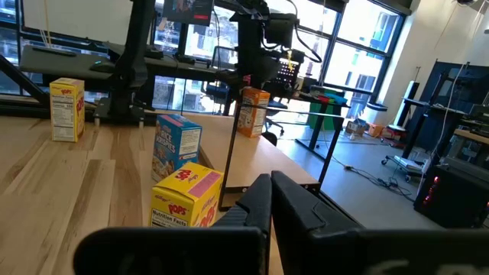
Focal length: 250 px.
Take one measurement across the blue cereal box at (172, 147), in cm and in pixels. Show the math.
True size ≈ 8.0 cm
Edge pixels: (154, 146), (198, 150)
Size in the image = √((198 − 154)² + (150 − 146)²) = 44 px
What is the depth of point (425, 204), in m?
2.38
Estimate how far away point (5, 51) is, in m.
2.50
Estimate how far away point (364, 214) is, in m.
2.16
